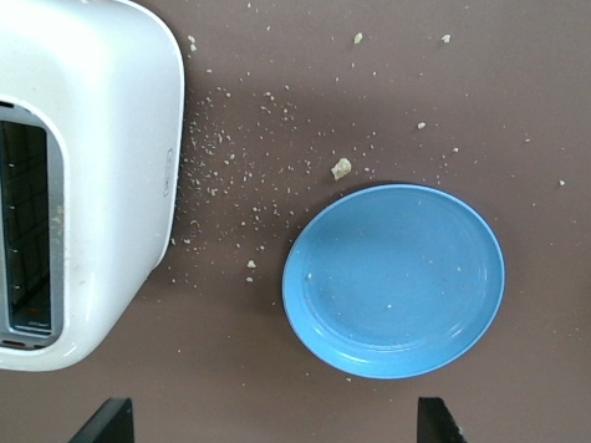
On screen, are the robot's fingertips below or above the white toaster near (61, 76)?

below

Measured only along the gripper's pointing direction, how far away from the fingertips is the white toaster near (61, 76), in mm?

76

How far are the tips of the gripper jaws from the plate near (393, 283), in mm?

298

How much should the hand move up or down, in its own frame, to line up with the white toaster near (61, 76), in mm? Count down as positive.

-127

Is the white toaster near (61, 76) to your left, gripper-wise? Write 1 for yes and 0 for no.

1

